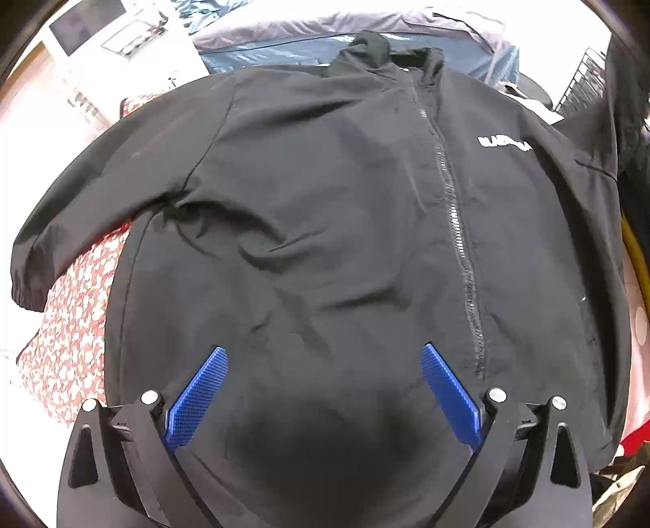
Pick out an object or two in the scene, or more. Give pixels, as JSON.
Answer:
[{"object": "red floral cloth", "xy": [68, 325]}]

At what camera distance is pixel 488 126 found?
0.824 ft

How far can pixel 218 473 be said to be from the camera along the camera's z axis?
15.7 centimetres

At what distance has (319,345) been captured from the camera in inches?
8.59

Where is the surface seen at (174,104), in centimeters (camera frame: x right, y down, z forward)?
(-19.6, -22.2, 22.6)

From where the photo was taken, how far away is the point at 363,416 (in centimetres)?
19.6

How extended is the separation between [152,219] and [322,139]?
0.20 metres

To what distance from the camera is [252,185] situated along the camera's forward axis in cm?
22.0

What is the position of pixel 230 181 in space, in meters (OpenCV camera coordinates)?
(-0.087, -0.085, 0.208)

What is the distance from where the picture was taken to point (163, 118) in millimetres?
220

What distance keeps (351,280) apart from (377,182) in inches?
4.30

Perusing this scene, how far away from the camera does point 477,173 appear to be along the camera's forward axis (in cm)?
25.0

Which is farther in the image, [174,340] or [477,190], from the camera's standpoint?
[477,190]

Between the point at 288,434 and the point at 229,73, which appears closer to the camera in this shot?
the point at 288,434

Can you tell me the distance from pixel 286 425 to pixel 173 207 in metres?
0.22

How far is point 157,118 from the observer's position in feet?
0.73

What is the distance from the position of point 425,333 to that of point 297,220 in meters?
0.17
